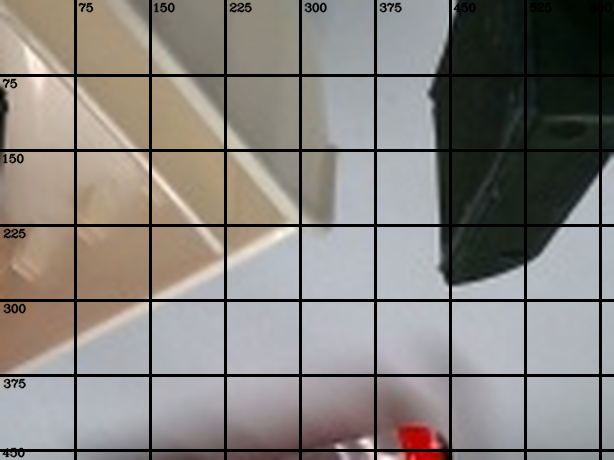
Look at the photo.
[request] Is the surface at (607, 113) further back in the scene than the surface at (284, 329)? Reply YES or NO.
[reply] NO.
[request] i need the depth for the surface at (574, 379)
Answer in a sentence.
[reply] Its depth is about 12.3 in.
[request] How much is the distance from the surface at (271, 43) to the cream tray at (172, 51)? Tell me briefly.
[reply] 1.9 in
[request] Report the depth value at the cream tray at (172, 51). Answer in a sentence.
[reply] Its depth is about 5.4 in.
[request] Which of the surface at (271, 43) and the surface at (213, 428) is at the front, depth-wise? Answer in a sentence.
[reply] The surface at (271, 43) is the nearer one.
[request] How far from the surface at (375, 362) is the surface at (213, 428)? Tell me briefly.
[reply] Around 2.7 in.
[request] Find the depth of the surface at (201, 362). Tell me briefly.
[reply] 12.2 in or so.
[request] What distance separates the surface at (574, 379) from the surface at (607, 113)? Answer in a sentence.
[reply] My estimate is 10.3 in.
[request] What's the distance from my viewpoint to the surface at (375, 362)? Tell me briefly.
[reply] Looks like 12.2 in.
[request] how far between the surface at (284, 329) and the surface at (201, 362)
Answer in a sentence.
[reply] It comes to 1.3 in.
